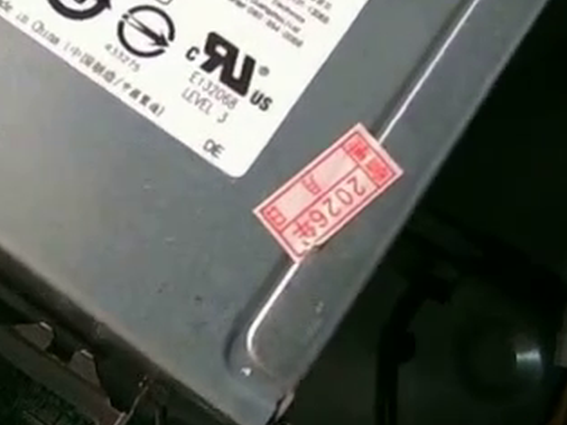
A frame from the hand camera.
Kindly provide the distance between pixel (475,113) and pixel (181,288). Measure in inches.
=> Approx. 1.4in
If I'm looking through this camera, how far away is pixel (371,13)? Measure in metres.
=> Approx. 0.079m
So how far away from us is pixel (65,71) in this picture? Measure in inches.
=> Approx. 2.7in
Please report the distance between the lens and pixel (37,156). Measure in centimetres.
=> Approx. 6.7cm
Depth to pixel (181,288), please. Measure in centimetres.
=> Approx. 6.8cm
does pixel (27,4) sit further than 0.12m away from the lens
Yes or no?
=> No
